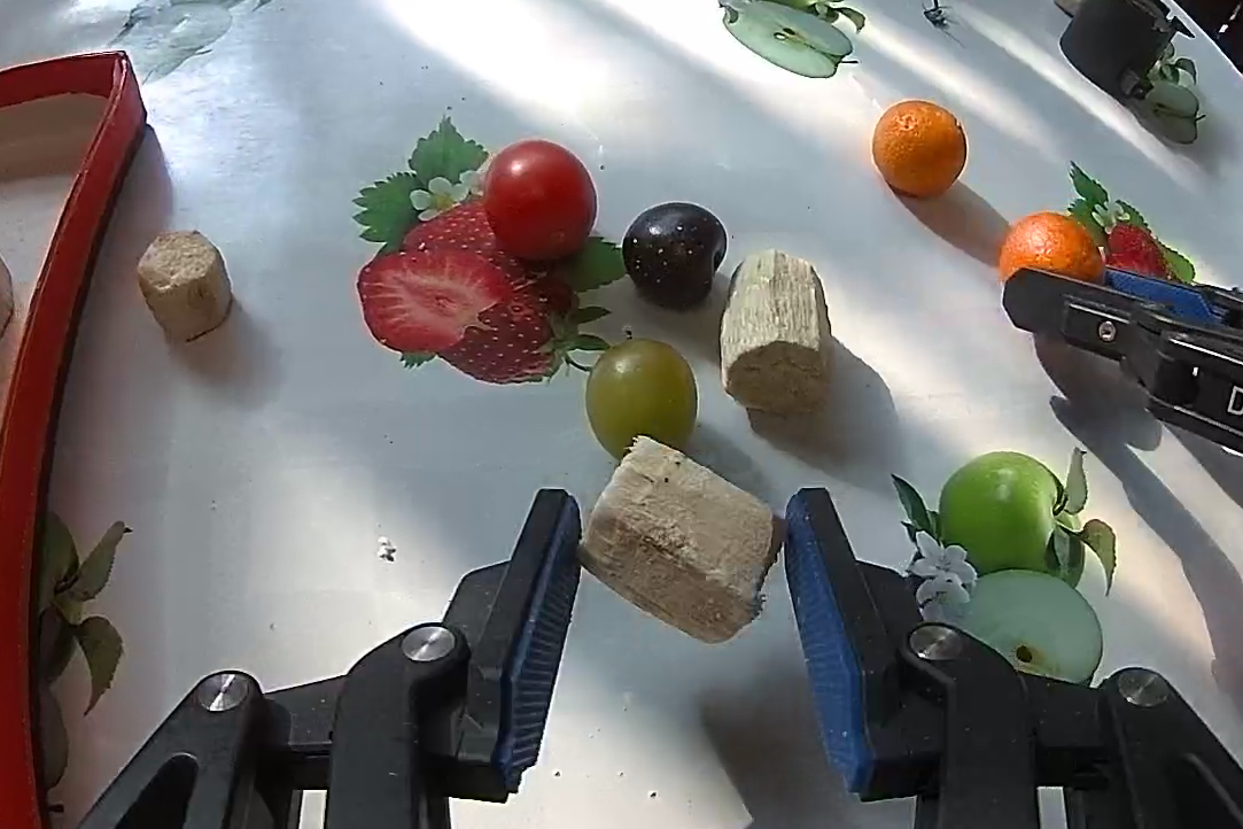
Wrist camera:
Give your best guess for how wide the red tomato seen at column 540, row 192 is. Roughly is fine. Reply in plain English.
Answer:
The real-world width of the red tomato seen at column 540, row 192 is close to 3cm.
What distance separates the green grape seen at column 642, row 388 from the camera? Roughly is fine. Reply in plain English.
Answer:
Relative to the camera, the green grape seen at column 642, row 388 sits at a depth of 15cm.
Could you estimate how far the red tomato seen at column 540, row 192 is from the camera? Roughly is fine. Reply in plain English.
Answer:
The distance between the lens and the red tomato seen at column 540, row 192 is 17cm.
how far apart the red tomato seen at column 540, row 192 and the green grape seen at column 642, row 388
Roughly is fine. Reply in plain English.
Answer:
Going straight from the red tomato seen at column 540, row 192 to the green grape seen at column 642, row 388 covers 6cm.
